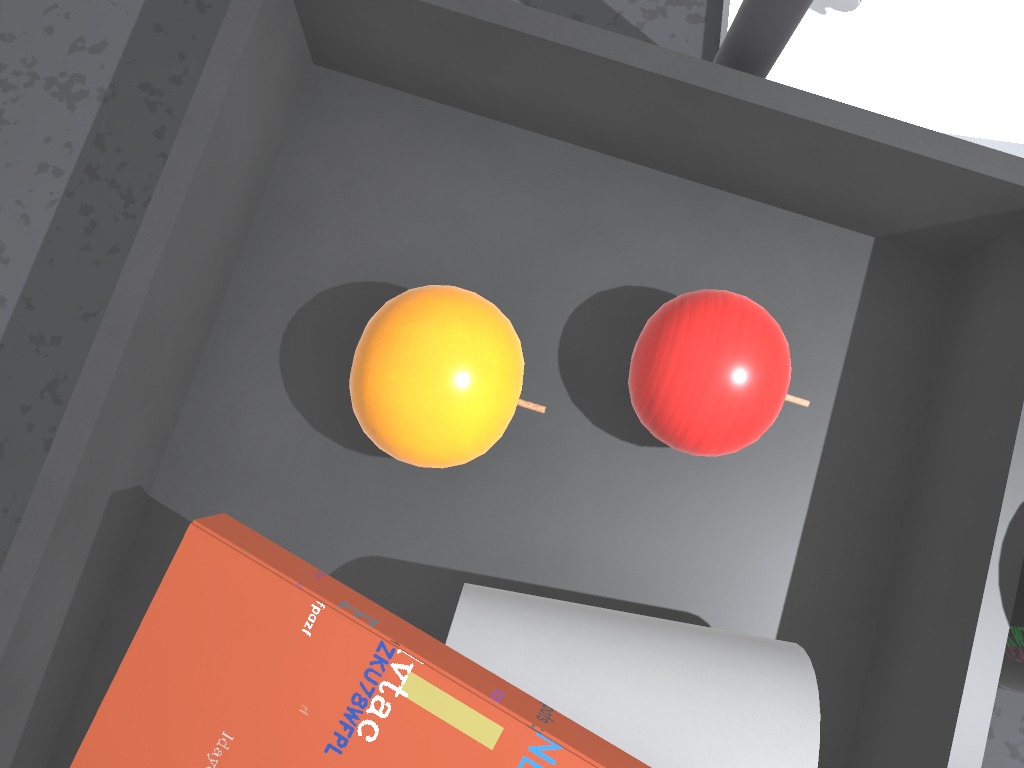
1. How much distance separates the camera from pixel (188, 530)?
277 millimetres.
2. What's the as-the-crow-flies distance from pixel (684, 611) to pixel (267, 715)?
165 millimetres.
3. Say whether pixel (466, 673) is located less than 100 millimetres from the camera that shot this. (yes/no)
No.
4. Can you tell how far pixel (478, 273) is from the camera?
387 millimetres.
5. need distance pixel (188, 530) to pixel (864, 135)
253 millimetres.
6. Using depth, how far is pixel (478, 273) from pixel (187, 517)?
147 millimetres.
7. What's the depth to pixel (187, 517)?
364 millimetres.
8. checking depth order, pixel (267, 715) or pixel (864, 135) nearer the camera?
Pixel (267, 715).
